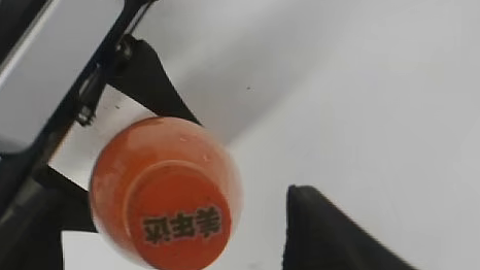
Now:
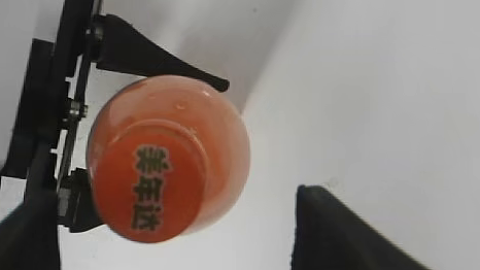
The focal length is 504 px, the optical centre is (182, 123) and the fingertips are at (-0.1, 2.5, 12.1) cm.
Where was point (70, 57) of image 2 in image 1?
[94, 62]
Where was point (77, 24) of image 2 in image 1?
[113, 37]
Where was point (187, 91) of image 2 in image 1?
[210, 145]
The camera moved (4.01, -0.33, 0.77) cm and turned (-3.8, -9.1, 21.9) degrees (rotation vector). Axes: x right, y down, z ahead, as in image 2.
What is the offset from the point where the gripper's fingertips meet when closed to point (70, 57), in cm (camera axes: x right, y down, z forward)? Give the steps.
Same point in image 1: (94, 62)
Lens distortion: small
Without the rotation = (94, 62) rotated by (3.8, 9.1, -21.9) degrees = (150, 52)
Disparity in x = 150 − 70 = 80 px
Pixels from centre = 150 − 182 = -32 px
Depth = (focal length × move right − pixels from centre × move ahead) ÷ disparity = (504 × 4.01 − (-32) × 0.77) ÷ 80 = (2021.04 − (-24.64)) ÷ 80 = 2045.68 ÷ 80 = 25.6 cm
Right of the camera = (x − centre x) × depth ÷ focal length = (70 − 182) × 25.6 ÷ 504 = -5.7 cm
Down from the camera = (y − centre y) × depth ÷ focal length = (57 − 123) × 25.6 ÷ 504 = -3.4 cm
Offset = (right, down, depth) − fingertips = (-5.7, -3.4, 25.6) − (-0.1, 2.5, 12.1) = (-5.6, -5.9, 13.5) cm
Would closing now pinch that exact spot? no
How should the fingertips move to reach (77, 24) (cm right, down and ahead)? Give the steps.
Same point in image 1: (113, 37)
Lens distortion: small
Without the rotation = (113, 37) rotated by (3.8, 9.1, -21.9) degrees = (158, 21)
Disparity in x = 158 − 77 = 81 px
Pixels from centre = 158 − 182 = -24 px
Depth = (focal length × move right − pixels from centre × move ahead) ÷ disparity = (504 × 4.01 − (-24) × 0.77) ÷ 81 = (2021.04 − (-18.48)) ÷ 81 = 2039.52 ÷ 81 = 25.2 cm
Right of the camera = (x − centre x) × depth ÷ focal length = (77 − 182) × 25.2 ÷ 504 = -5.2 cm
Down from the camera = (y − centre y) × depth ÷ focal length = (24 − 123) × 25.2 ÷ 504 = -4.9 cm
Offset = (right, down, depth) − fingertips = (-5.2, -4.9, 25.2) − (-0.1, 2.5, 12.1) = (-5.1, -7.4, 13.1) cm
Would closing now pinch that exact spot? no
